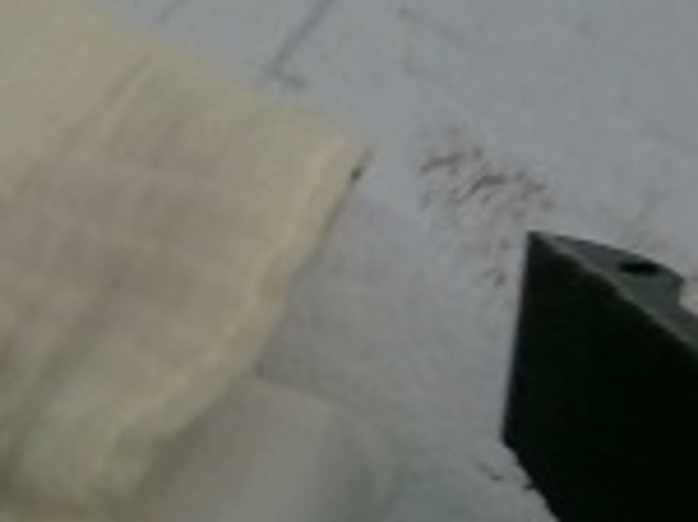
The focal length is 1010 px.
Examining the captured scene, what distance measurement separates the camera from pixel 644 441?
0.086 metres

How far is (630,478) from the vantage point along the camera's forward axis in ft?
0.288

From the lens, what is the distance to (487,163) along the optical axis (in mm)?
148

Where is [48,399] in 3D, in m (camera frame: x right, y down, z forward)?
(-0.032, 0.015, 0.102)

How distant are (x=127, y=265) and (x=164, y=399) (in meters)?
0.015

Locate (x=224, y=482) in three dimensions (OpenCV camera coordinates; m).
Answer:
(-0.014, 0.025, 0.111)

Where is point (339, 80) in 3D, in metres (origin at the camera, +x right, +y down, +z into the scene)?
(-0.002, -0.027, 0.153)

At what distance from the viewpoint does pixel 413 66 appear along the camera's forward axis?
0.512 feet

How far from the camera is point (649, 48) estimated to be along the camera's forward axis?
164 mm

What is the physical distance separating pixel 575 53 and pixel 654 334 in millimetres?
85

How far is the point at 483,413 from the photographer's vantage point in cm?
12.8

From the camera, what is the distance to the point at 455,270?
138 mm

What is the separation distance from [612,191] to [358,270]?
0.123 ft

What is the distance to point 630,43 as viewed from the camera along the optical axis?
0.537ft

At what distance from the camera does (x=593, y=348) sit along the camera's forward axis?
92mm
